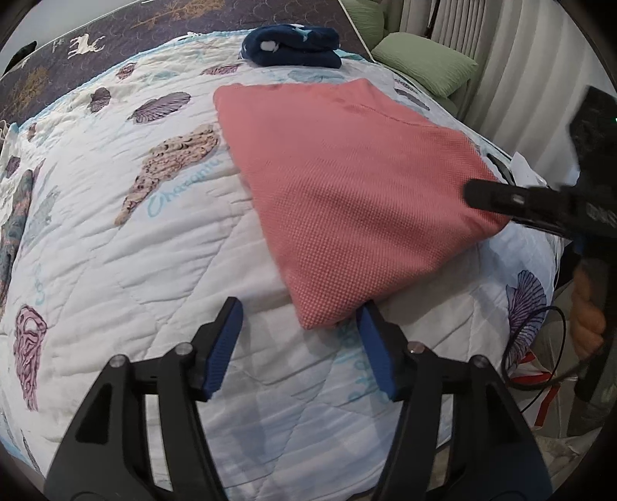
Give me the range from the camera to the point at (236, 434). I need it in mm. Answer in a sentence.

It's 85 millimetres away.

How far is the folded pink knit garment at pixel (347, 185) from the white quilt at pixel (135, 269) (mm)? Answer in a sentence.

That's roughly 141 millimetres.

Which lies at the greater depth: the white quilt at pixel (135, 269) or the folded navy garment at pixel (293, 46)? Tell me briefly.

The folded navy garment, I'd say.

depth from camera for the folded pink knit garment at pixel (347, 185)
I need it in mm. Tell me briefly.

Depth: 126 millimetres.

What's the 3D distance the folded navy garment at pixel (293, 46) to the point at (212, 70) (mm)? Tell me briefly.

Around 172 millimetres, point to point.

Along the viewing direction, how far away is the point at (198, 298) (mm)? Answer in a sentence.

It's 120 millimetres away.

Guess how far the point at (340, 335) is from the lens. I need it in mm. Tell me briefly.

Somewhere near 116 millimetres.

Checking: how far is the point at (331, 214) from the point at (126, 274) (mm)? Answer in a sentence.

I get 133 millimetres.

